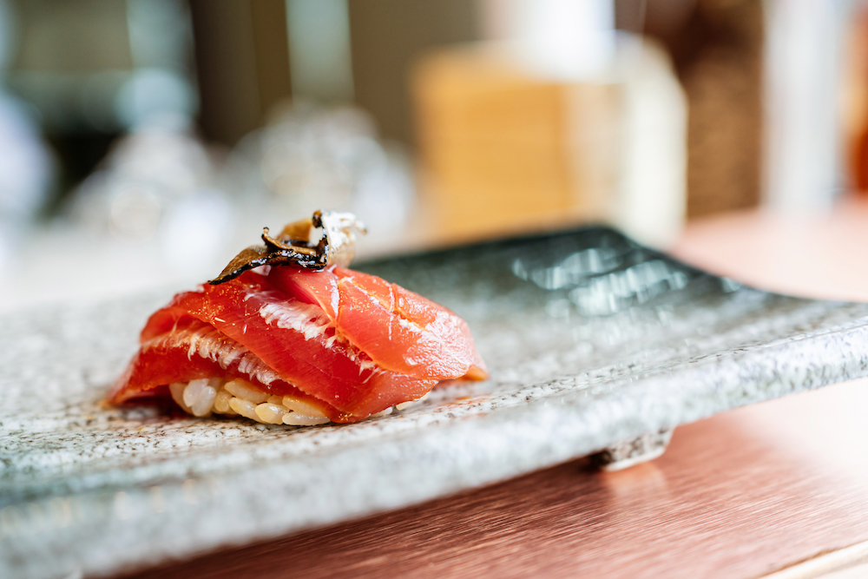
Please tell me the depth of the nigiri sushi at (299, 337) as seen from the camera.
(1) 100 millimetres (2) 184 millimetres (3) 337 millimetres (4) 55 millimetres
(2) 184 millimetres
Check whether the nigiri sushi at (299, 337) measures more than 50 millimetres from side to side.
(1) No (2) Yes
(1) No
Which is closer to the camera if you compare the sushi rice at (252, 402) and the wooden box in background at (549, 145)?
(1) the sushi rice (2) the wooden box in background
(1) the sushi rice
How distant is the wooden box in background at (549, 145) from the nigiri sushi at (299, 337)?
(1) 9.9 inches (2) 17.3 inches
(2) 17.3 inches
